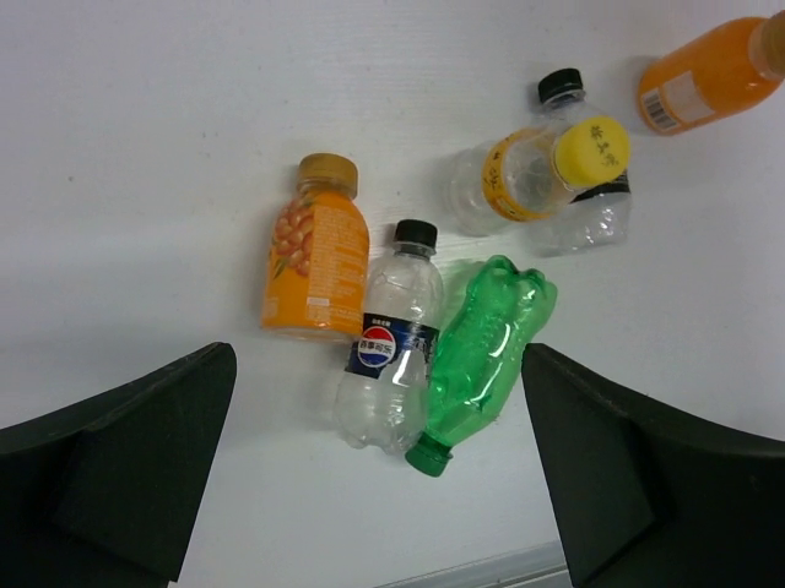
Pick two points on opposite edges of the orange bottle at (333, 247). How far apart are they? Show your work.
Real span ≈ 5.8 cm
Edge pixels: (271, 240), (369, 252)
Apparent span = √((369 − 271)² + (252 − 240)²) = 99 px
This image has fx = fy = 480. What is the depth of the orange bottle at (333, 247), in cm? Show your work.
Depth = focal length × real span ÷ apparent span = 480 × 5.8 ÷ 99 = 28.1 cm
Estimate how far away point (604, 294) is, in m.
0.394
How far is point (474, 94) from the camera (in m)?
0.358
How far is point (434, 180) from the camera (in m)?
0.354
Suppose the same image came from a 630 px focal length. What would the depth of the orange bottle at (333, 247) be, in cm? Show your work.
Depth = focal length × real span ÷ apparent span = 630 × 5.8 ÷ 99 = 36.9 cm
